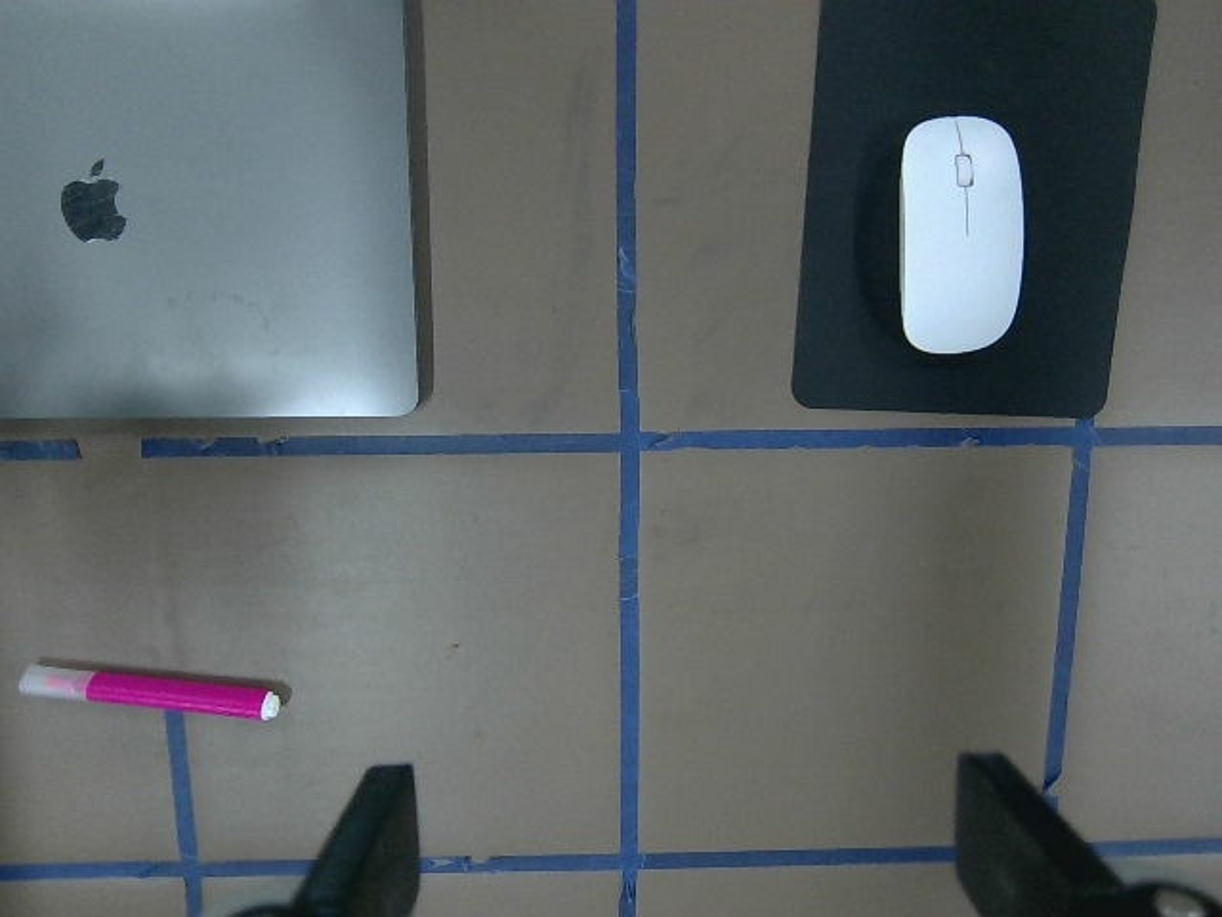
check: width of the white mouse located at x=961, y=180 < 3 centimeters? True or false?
false
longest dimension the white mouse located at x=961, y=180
11 centimeters
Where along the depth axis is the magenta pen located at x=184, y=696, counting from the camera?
47 centimeters
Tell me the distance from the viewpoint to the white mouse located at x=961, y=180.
41 centimeters
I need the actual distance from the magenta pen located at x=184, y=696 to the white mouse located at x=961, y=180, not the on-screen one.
47 centimeters
